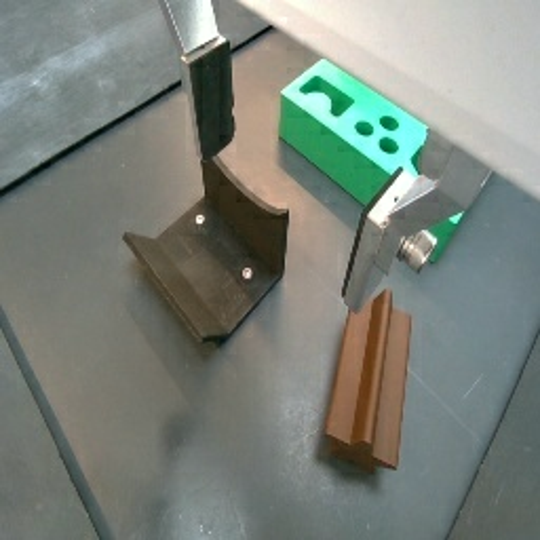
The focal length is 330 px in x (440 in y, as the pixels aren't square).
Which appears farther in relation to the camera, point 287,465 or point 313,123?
point 313,123

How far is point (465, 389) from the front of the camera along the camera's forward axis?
29.3 centimetres

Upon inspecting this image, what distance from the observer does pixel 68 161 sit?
1.357 feet

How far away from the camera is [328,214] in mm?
384

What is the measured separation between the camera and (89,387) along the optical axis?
0.945 ft

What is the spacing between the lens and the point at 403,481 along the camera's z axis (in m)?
0.26

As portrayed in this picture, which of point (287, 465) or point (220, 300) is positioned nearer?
point (287, 465)

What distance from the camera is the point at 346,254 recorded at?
0.36m

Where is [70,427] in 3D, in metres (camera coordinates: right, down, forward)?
(-0.162, 0.099, 0.273)

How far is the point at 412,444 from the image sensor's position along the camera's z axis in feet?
0.89

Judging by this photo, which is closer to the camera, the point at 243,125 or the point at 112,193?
the point at 112,193

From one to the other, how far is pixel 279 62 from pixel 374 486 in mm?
468

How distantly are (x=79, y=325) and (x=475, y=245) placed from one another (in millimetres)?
424

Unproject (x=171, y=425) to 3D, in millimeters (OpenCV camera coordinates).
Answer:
(-77, 98, 275)

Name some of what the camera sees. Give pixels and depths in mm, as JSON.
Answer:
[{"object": "fixture", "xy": [214, 264], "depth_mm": 340}]

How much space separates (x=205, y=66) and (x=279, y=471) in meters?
0.22

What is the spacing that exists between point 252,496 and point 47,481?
14.9 cm

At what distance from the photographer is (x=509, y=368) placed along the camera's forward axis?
0.30 metres
